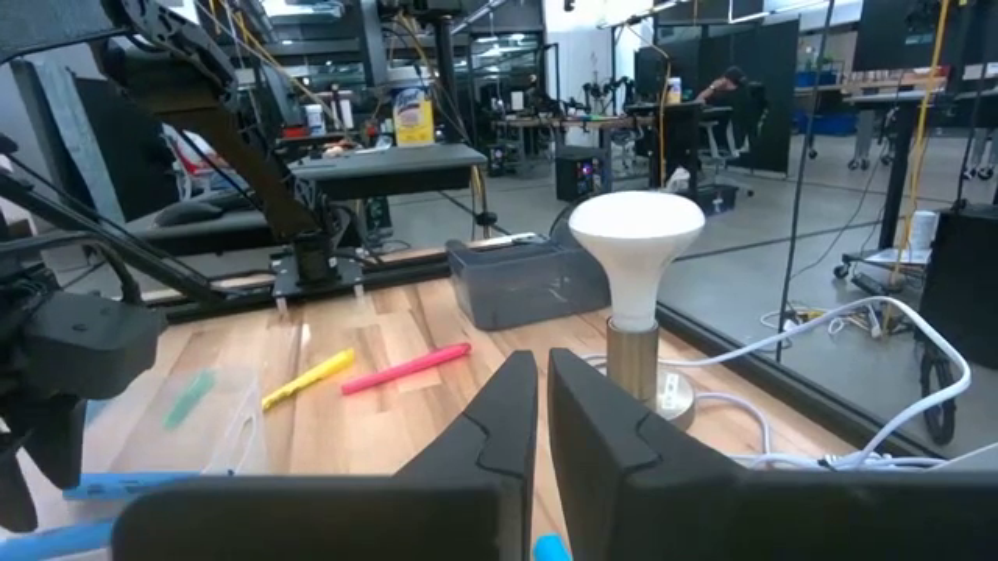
Q1. Would a sideways shift to the camera's right take the gripper away from or toward the lamp located at [635, 226]?
a. toward b. away from
A1. a

Q2. Which sideways nudge to the pink marker located at [456, 351] is the risky one with the lamp located at [635, 226] nearby, left or right from the camera's view?
a. right b. left
A2. a

